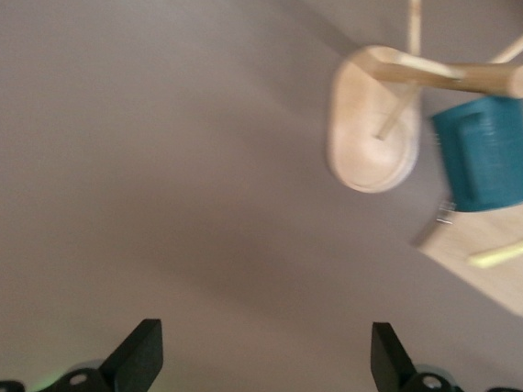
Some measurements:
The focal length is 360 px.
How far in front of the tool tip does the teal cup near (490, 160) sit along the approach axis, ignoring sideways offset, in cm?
about 14.1 cm
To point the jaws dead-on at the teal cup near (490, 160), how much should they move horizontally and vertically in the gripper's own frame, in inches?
7.0 in right and 3.6 in up
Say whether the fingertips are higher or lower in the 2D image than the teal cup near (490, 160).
lower
